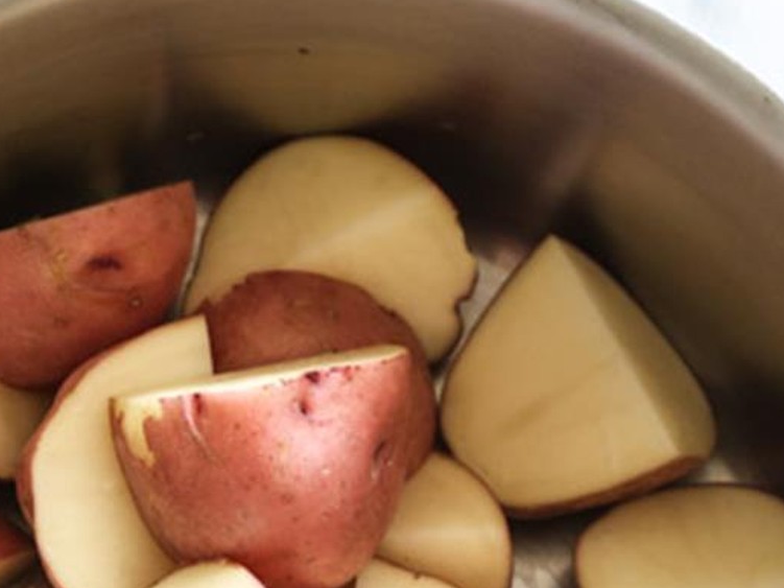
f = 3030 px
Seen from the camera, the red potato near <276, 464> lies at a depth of 485 mm.
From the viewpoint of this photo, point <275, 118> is 546 mm away.
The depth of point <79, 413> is 519 mm.
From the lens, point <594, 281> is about 539 mm away.
